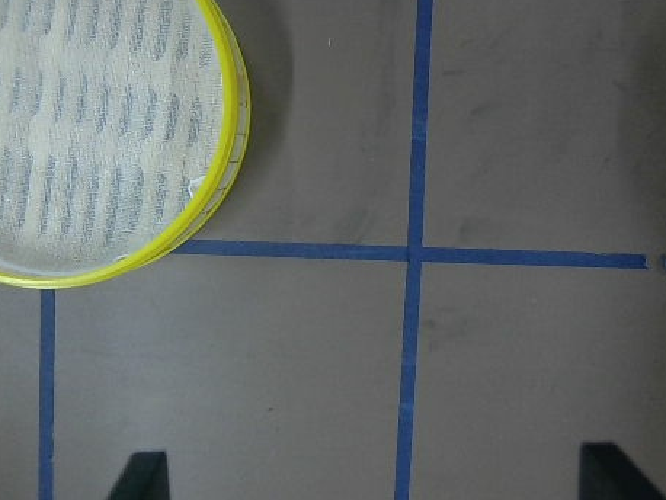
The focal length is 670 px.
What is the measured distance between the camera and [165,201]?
0.41 meters

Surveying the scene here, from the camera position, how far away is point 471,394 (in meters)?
0.46

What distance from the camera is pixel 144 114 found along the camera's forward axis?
1.330 ft

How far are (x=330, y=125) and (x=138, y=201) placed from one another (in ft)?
0.43

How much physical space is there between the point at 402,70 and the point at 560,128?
11.1 cm

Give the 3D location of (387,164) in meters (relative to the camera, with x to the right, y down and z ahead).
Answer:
(0.036, -0.056, 0.440)

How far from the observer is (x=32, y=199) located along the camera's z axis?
0.41 metres

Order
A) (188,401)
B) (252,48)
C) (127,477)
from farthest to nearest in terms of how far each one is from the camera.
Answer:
1. (188,401)
2. (252,48)
3. (127,477)

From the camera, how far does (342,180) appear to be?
441mm

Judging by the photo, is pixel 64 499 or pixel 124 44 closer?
pixel 124 44

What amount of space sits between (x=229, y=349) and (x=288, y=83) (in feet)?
0.60

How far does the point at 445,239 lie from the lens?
0.45m

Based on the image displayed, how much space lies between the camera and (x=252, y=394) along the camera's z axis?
0.46 m

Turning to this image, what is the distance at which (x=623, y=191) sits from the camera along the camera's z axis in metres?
0.44

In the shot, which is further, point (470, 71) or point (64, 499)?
point (64, 499)

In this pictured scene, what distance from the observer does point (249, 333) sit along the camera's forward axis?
1.492 ft

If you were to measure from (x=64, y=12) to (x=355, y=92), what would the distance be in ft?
0.61

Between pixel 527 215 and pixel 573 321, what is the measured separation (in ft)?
0.26

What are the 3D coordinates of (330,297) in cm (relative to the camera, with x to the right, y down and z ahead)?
(-0.2, 3.1, 45.2)

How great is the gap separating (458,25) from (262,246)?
193 millimetres

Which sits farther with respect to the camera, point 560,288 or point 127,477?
point 560,288

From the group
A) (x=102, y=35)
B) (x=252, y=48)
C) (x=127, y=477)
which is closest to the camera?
(x=127, y=477)

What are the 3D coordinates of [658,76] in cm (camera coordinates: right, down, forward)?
(21.2, -11.4, 43.5)
